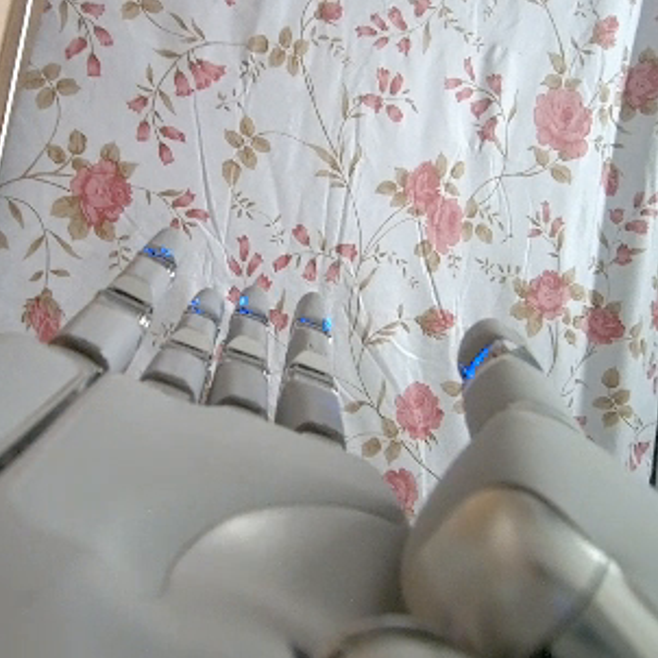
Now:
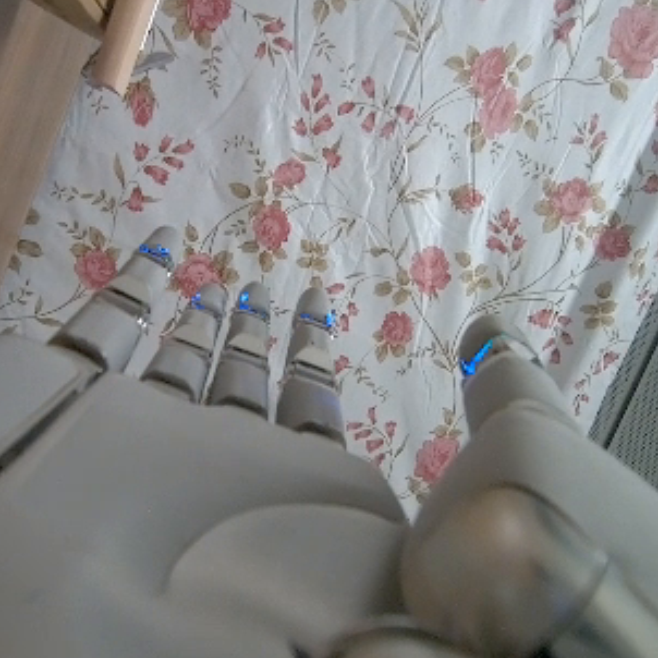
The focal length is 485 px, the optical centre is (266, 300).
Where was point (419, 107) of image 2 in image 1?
[360, 241]
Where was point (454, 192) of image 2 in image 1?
[421, 319]
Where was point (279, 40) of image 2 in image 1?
[193, 211]
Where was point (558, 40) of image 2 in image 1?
[485, 140]
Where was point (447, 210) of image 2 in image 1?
[419, 340]
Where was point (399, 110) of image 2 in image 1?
[340, 249]
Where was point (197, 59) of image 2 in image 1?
[103, 255]
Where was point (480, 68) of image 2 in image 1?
[414, 186]
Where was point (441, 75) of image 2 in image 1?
[375, 203]
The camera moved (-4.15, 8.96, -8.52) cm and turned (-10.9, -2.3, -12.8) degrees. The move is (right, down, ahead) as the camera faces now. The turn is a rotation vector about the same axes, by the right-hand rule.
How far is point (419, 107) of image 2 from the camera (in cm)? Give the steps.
In image 1: (360, 241)
Lens distortion: small, but non-square pixels can throw off triangulation
Depth ~ 62.0 cm
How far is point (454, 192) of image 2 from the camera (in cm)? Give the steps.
In image 1: (421, 319)
Lens distortion: small, but non-square pixels can throw off triangulation
Depth ~ 65.2 cm
